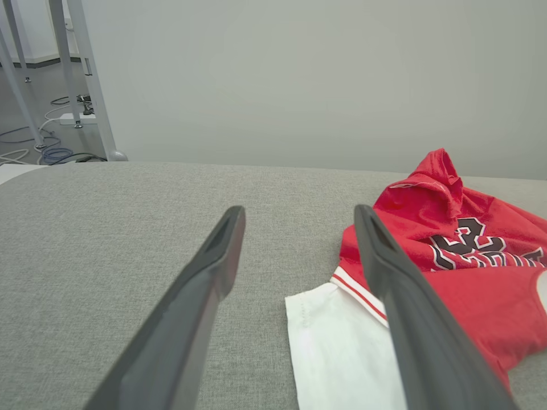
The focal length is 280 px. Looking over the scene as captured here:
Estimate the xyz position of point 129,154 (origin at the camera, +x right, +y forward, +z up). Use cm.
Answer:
(-35.8, 70.3, 12.8)

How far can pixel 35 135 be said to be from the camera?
1210mm

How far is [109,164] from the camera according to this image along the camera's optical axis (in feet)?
1.42

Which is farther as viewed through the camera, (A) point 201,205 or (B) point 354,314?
(A) point 201,205

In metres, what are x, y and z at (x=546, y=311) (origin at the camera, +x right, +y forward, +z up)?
(0.202, 0.191, -0.080)

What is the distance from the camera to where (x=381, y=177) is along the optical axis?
1.443ft

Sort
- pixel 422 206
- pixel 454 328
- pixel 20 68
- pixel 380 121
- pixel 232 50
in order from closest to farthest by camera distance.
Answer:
1. pixel 454 328
2. pixel 422 206
3. pixel 232 50
4. pixel 380 121
5. pixel 20 68

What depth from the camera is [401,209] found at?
310 millimetres

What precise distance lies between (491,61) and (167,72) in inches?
26.80

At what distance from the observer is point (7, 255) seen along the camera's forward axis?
0.856ft

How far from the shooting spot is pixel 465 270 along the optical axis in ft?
0.76

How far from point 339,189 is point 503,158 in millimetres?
580

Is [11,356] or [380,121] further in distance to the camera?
[380,121]

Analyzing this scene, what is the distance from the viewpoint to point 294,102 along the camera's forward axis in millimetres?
607

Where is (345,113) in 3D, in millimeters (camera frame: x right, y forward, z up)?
(163, 616, 209)

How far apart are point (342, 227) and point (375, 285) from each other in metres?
0.23

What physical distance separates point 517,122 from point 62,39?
167.7 centimetres

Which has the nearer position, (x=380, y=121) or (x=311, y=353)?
(x=311, y=353)

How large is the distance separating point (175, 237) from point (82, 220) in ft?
0.35

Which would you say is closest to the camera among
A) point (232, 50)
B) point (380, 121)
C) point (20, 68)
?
point (232, 50)

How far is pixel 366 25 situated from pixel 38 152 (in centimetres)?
134.4

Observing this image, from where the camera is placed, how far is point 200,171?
414mm

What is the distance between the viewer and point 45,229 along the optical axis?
291 mm
